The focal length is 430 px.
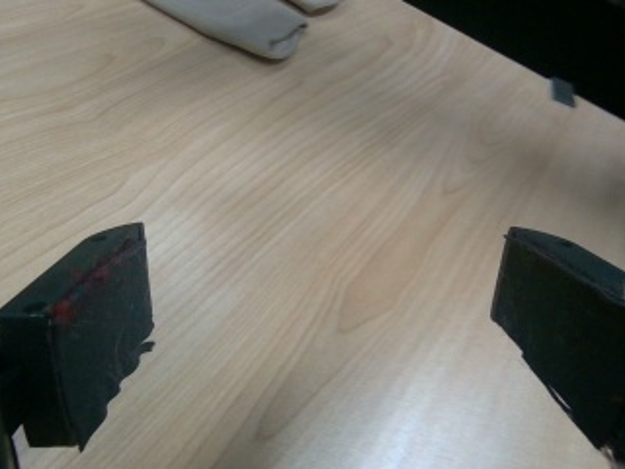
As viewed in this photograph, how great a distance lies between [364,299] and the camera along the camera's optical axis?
206 mm

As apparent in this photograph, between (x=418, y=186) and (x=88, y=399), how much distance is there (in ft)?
0.766

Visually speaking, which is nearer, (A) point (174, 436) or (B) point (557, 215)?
(A) point (174, 436)

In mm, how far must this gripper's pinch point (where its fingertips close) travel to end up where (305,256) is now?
99

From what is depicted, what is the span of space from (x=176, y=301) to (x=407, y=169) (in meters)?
0.170

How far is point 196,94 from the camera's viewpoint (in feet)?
0.881

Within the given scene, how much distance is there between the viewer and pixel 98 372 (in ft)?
0.235

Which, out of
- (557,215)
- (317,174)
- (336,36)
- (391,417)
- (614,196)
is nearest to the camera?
(391,417)

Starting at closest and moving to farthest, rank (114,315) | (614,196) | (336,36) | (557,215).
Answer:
(114,315)
(557,215)
(614,196)
(336,36)

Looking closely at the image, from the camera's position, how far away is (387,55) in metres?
0.368

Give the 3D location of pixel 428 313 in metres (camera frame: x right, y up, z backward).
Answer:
(0.056, -0.039, -0.211)

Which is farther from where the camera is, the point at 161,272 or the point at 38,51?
the point at 38,51

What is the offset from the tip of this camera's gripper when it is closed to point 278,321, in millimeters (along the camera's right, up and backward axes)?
(-17, -31, -73)

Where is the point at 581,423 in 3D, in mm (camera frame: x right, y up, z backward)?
(47, -33, -77)

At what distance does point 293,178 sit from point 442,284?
9.9cm

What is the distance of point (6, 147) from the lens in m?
0.204

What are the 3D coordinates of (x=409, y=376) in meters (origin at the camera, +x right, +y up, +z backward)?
(0.042, -0.062, -0.188)

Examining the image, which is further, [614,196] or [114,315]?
[614,196]

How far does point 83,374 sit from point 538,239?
0.091 m

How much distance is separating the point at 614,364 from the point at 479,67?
0.386 metres

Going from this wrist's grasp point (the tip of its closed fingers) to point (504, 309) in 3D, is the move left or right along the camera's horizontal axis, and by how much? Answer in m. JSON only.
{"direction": "right", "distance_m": 0.041}

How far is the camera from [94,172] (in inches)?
8.21

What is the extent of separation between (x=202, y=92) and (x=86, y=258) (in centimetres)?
22.1

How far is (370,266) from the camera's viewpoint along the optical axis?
220 mm

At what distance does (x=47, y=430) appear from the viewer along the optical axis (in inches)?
2.50

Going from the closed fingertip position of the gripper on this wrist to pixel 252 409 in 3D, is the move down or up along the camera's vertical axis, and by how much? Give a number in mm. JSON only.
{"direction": "down", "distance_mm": 59}

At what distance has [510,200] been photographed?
285 millimetres
